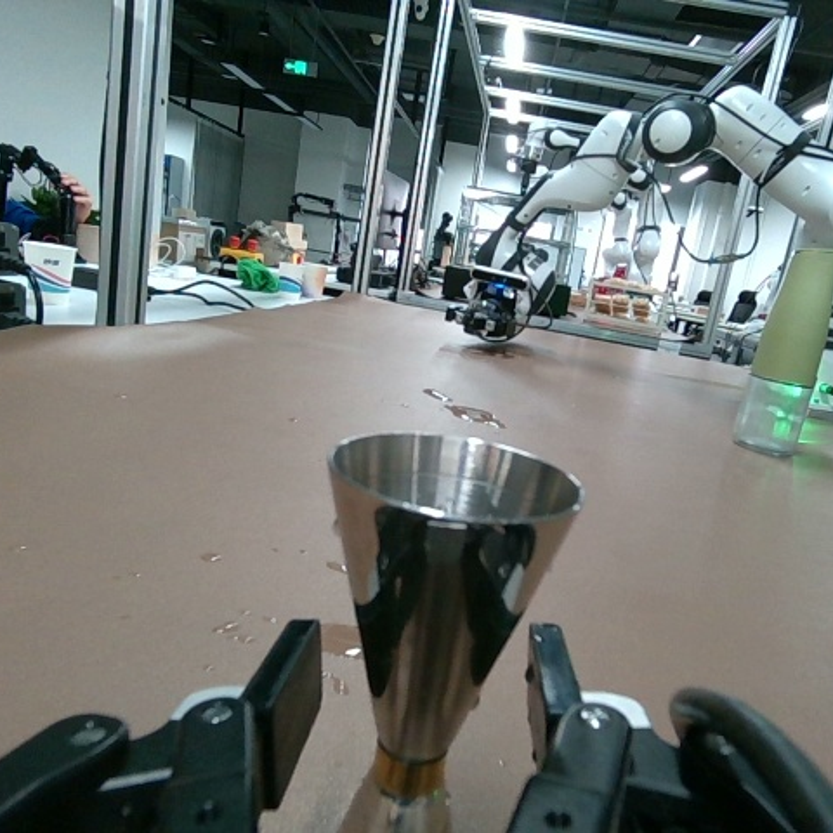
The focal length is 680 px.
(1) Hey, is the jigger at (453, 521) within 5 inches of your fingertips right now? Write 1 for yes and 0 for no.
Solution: 1
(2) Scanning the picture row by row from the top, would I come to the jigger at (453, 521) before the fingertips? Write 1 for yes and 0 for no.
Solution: 1
